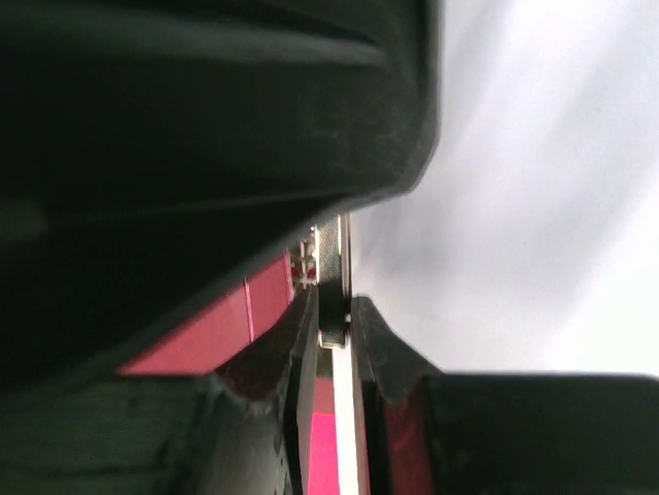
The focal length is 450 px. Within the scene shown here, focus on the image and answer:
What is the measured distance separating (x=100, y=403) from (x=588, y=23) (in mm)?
151

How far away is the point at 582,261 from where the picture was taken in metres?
0.140

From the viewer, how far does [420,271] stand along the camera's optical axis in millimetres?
158

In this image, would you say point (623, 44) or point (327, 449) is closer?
point (623, 44)

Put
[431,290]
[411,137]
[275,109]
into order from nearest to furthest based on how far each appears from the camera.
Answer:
[275,109], [411,137], [431,290]

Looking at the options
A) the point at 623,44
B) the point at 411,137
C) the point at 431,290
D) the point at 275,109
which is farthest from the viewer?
the point at 431,290

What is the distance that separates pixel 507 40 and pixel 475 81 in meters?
0.015

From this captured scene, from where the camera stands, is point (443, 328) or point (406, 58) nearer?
point (406, 58)

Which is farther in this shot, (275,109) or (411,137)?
(411,137)

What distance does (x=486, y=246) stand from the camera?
148mm

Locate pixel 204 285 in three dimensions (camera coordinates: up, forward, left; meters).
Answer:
(-0.004, 0.047, 0.013)

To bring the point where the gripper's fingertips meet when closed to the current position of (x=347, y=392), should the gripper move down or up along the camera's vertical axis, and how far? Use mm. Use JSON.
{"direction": "down", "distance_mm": 37}

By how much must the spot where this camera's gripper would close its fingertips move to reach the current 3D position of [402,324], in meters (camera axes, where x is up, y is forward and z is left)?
(-0.011, 0.015, -0.025)

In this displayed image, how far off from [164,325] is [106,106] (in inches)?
0.81

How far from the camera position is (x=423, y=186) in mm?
151

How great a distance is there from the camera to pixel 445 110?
0.470 feet

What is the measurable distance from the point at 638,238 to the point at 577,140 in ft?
0.117

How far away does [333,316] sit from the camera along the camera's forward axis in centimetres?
15.1

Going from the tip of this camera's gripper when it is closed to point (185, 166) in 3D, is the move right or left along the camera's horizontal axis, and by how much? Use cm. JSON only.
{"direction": "left", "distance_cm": 1.7}

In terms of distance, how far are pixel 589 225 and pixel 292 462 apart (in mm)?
117

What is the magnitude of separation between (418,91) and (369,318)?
62mm

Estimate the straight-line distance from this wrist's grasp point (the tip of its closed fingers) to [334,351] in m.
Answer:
0.025

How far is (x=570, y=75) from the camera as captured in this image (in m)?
0.130

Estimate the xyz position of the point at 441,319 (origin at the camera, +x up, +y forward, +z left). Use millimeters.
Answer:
(-26, 159, -40)

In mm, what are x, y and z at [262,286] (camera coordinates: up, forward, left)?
(-15, 172, 26)

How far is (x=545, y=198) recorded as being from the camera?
0.457 ft

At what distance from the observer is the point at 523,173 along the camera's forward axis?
0.140 meters
